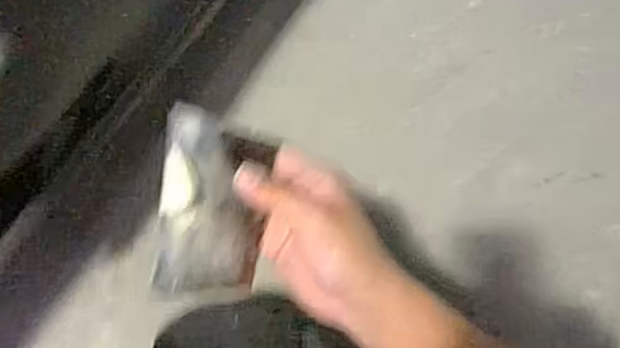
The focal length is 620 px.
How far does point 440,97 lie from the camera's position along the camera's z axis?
106.6 cm

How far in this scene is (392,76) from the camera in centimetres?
109.6

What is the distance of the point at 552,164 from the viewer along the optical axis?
3.188 ft

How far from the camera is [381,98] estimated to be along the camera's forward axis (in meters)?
1.096

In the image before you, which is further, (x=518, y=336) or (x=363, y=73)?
(x=363, y=73)

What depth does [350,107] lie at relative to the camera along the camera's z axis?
110.3 centimetres

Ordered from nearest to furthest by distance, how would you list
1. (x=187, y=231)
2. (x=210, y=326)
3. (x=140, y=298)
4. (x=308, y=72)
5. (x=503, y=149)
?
1. (x=187, y=231)
2. (x=210, y=326)
3. (x=140, y=298)
4. (x=503, y=149)
5. (x=308, y=72)

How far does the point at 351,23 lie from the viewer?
43.69 inches

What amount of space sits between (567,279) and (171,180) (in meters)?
0.737

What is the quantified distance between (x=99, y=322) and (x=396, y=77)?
2.056 feet

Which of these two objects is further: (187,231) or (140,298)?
(140,298)

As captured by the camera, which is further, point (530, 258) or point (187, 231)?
point (530, 258)

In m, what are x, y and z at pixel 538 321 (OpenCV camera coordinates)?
(0.350, 0.226, 0.960)

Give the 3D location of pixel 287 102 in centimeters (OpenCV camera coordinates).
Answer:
(-4.0, -12.6, 109.1)

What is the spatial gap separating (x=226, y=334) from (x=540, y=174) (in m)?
0.580

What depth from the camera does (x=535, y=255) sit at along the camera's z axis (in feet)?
3.175

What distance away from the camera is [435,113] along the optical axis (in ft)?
3.495

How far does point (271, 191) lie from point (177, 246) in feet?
0.241

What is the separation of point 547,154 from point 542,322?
0.850 ft

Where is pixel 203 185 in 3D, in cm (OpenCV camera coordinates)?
(-6.9, 0.7, 40.3)

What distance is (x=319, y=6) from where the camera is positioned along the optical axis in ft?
3.660

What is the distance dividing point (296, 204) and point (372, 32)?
0.760 m

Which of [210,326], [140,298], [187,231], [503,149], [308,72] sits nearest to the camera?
[187,231]
